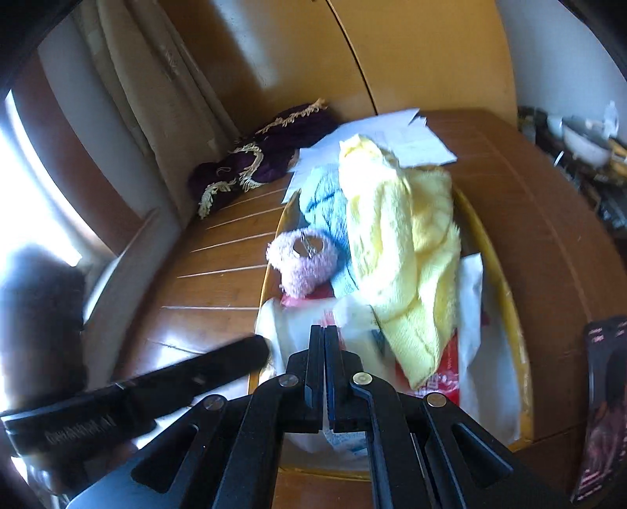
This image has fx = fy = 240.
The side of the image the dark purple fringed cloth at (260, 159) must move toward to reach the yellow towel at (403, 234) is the right.
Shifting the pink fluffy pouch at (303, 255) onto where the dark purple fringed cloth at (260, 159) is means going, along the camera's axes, 11.5 centimeters to the left, 22.1 centimeters up and 29.3 centimeters forward.
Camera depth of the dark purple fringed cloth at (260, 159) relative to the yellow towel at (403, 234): farther.
